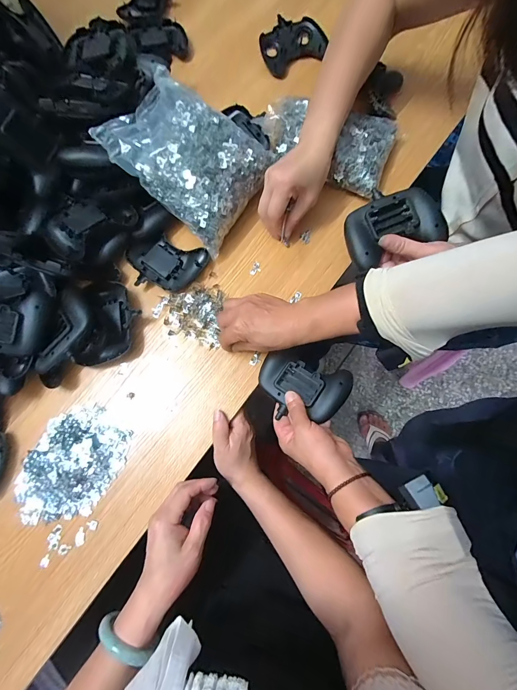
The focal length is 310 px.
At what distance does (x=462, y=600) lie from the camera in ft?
0.839

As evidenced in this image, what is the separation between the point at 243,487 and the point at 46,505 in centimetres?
26.9

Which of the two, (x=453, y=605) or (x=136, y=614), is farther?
(x=136, y=614)

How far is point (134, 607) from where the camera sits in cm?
33.6

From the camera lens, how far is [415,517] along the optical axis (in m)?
0.291

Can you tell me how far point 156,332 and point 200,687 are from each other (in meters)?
0.383

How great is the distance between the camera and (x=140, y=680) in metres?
0.288

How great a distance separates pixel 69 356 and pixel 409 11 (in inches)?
26.68

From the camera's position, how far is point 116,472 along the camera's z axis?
1.429 ft

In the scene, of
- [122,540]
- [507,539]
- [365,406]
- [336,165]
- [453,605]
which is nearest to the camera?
[453,605]

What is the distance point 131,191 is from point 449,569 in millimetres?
594

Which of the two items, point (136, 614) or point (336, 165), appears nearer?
point (136, 614)

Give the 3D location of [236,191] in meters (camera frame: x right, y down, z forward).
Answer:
(-0.032, -0.226, 0.460)

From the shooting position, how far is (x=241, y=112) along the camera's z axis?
52.9 cm

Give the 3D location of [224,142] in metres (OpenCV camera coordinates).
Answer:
(-0.047, -0.282, 0.437)

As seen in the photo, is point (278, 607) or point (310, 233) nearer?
point (278, 607)

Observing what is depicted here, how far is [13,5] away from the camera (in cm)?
51.3

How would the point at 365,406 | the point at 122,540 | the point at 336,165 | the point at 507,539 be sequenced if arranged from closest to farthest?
the point at 507,539
the point at 122,540
the point at 336,165
the point at 365,406

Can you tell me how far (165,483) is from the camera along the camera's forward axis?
0.431 meters

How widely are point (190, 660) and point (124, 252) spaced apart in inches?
19.43

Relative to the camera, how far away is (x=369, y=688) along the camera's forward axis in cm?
24.5

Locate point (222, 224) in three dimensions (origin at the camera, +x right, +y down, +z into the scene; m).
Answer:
(-0.053, -0.179, 0.464)

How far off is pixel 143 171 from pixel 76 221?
0.418ft
